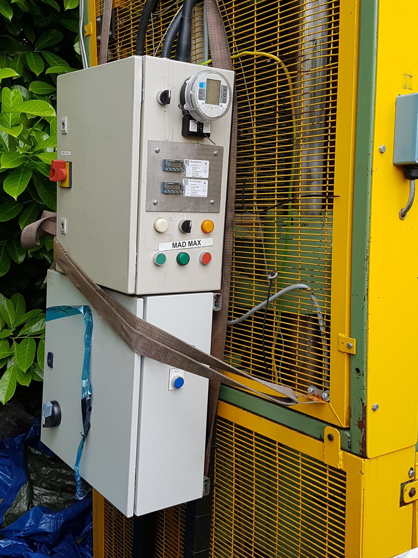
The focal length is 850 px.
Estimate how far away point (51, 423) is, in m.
2.187
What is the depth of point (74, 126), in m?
2.062
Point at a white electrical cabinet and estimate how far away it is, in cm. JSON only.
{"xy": [130, 401], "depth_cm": 187.2}
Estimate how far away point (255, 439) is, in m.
1.960
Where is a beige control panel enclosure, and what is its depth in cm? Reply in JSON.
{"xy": [140, 178], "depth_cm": 181.6}
